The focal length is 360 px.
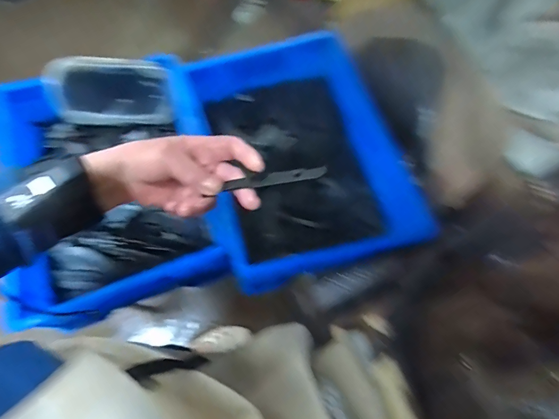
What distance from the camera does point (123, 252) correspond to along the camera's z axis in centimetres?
57.6

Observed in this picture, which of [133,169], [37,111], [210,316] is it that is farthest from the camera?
[210,316]

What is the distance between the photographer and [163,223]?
0.618m

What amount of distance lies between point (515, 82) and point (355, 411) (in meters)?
0.478

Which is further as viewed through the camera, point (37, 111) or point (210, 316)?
point (210, 316)

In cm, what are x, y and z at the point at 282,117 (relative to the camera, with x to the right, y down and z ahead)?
(0.6, -18.2, 71.5)

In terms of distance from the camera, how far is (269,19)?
177.7 cm

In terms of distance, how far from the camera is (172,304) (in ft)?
3.940

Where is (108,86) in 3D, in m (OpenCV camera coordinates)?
(-0.298, -0.215, 0.629)

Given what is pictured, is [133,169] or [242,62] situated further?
[242,62]

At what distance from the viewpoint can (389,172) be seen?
0.660 m

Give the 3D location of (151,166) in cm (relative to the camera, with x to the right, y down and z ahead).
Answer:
(-12.4, -4.2, 34.8)

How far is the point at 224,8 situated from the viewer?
1.772 m

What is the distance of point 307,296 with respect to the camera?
1.908 feet

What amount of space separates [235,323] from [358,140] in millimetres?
768

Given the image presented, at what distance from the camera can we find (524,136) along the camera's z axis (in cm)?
41.9

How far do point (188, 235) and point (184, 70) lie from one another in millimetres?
294

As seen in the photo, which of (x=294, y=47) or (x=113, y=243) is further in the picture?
(x=294, y=47)

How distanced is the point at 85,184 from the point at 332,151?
0.490 meters

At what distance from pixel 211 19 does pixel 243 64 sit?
1346 mm

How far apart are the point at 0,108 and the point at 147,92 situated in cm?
24.4

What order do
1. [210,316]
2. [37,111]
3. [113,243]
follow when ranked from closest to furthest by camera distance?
[113,243] < [37,111] < [210,316]

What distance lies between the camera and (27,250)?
0.332 m
